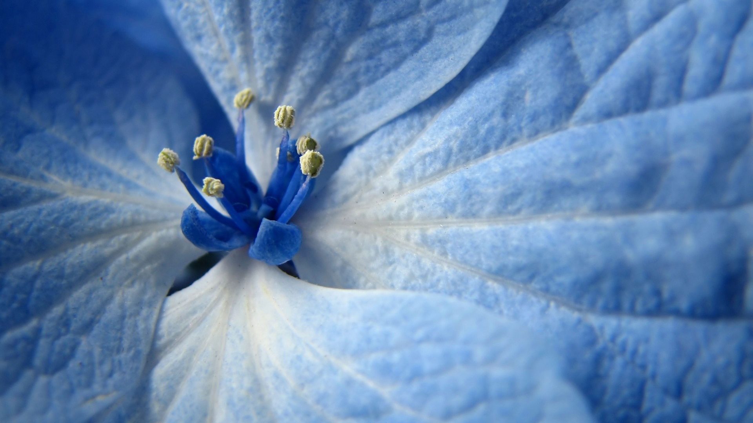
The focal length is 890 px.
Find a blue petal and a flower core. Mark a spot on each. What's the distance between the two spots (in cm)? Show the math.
Blue petal: pixel (341, 357), depth ≈ 3.0 cm
Flower core: pixel (246, 192), depth ≈ 3.6 cm
Gap across the image ≈ 0.7 cm
Depth gap = 3.6 - 3.0 = 0.6 cm
Straight-line distance = sqrt(gap across the image^2 + depth gap^2) = sqrt(0.7^2 + 0.6^2) = 0.9 cm
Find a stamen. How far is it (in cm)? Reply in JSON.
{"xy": [242, 160], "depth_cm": 3.6}
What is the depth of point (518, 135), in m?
0.03
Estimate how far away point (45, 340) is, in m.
0.03
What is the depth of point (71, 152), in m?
0.04
